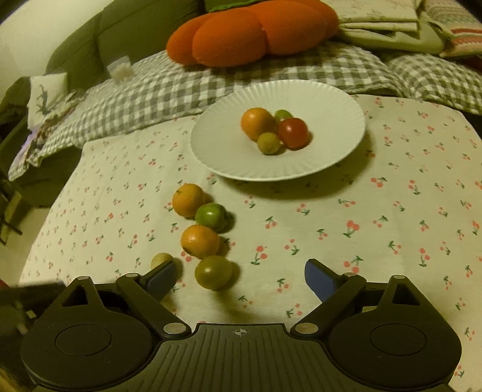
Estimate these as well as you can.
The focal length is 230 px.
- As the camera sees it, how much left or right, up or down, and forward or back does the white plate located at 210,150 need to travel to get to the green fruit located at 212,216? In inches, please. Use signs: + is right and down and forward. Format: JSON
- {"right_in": 0.3, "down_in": 2.9, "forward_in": -1.8}
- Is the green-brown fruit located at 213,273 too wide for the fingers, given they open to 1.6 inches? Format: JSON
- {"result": false}
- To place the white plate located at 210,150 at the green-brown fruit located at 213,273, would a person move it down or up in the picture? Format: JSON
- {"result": "down"}
